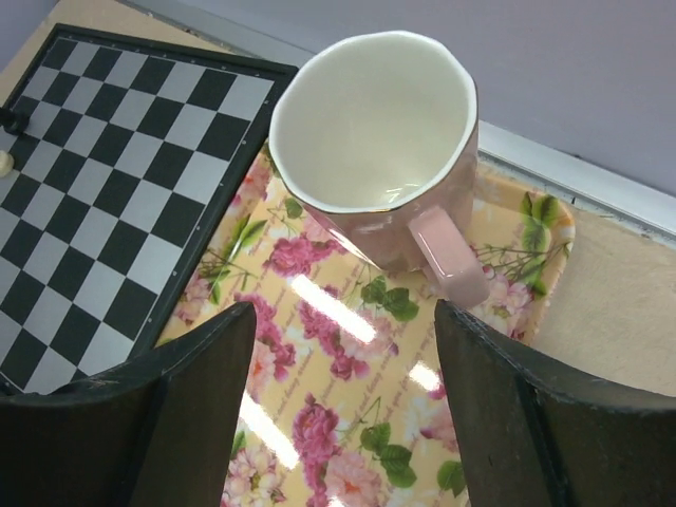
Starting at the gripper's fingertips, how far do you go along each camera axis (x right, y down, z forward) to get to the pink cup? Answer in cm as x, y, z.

(1.4, -8.0, 4.4)

